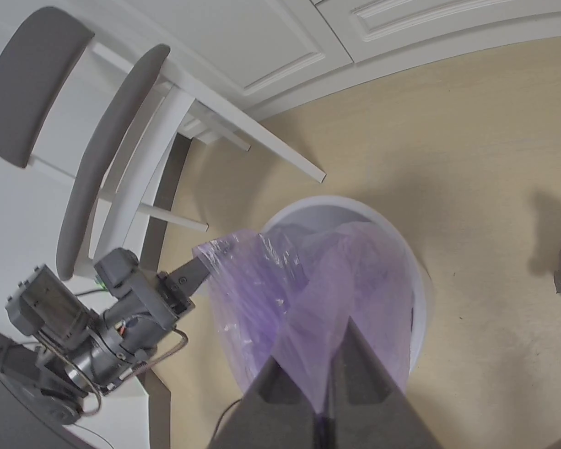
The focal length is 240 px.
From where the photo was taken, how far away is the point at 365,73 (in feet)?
1.664

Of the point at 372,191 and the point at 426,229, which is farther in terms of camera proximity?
the point at 372,191

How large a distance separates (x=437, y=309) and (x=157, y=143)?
511 millimetres

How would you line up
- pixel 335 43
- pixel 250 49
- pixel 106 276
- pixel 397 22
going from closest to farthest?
pixel 106 276, pixel 397 22, pixel 335 43, pixel 250 49

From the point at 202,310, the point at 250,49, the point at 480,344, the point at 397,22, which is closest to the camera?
the point at 480,344

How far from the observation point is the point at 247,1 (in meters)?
0.362

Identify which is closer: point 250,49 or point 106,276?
point 106,276

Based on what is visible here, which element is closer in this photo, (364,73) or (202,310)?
(364,73)

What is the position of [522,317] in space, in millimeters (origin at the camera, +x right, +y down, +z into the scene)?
(353, 159, 237)

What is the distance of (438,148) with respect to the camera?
38.5cm

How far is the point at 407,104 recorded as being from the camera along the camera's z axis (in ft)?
1.463

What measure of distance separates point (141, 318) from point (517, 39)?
795 mm

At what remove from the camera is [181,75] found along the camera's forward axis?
0.292 m

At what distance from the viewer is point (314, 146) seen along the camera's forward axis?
24.10 inches

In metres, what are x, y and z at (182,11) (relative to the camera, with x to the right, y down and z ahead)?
(-0.244, -0.465, 0.394)

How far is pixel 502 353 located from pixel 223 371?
67.2 centimetres

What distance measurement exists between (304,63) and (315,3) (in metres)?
0.171

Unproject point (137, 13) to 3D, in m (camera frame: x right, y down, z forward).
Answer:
(-0.373, -0.481, 0.397)

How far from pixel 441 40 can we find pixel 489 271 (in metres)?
0.491

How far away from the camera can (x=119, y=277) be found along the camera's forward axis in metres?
0.207

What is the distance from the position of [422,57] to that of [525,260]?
491 millimetres

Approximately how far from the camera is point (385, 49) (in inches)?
16.25

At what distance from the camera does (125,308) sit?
0.644ft
